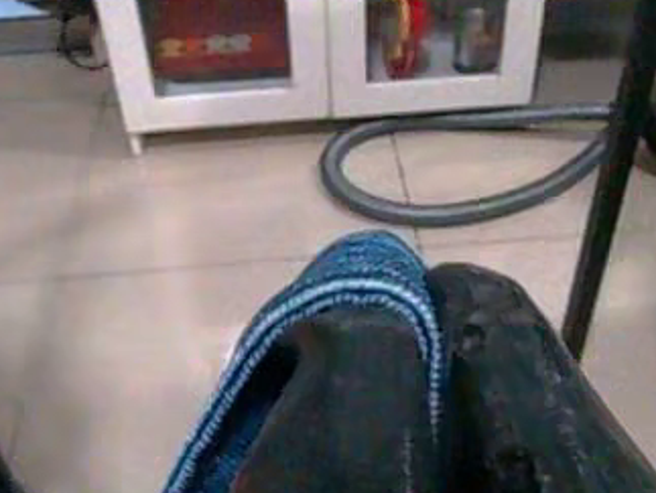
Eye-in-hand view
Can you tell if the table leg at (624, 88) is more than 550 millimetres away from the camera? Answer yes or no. yes
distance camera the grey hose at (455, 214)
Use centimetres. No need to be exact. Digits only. 116
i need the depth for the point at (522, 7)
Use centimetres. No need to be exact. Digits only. 120
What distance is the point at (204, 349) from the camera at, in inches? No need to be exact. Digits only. 41
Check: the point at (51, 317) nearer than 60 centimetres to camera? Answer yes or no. no
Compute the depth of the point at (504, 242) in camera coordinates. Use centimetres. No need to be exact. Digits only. 115
